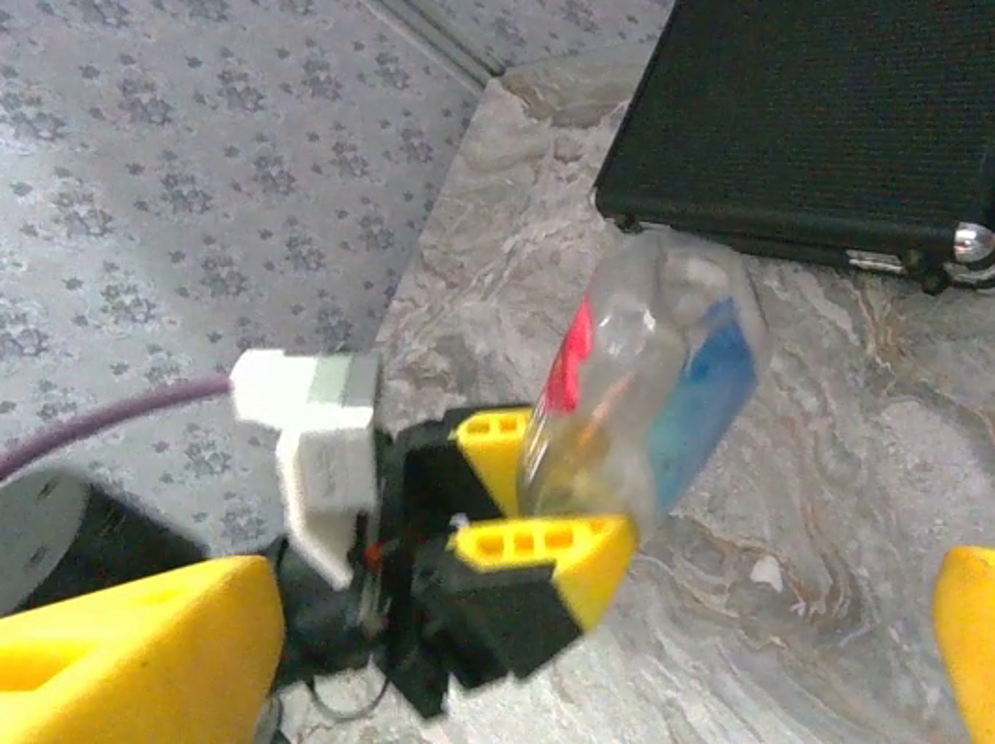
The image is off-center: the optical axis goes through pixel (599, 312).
Where in 3D space is the bottle, relative to the camera? Use the camera axes x forward, y right, z down and give the answer in mm. (208, 19, 11)
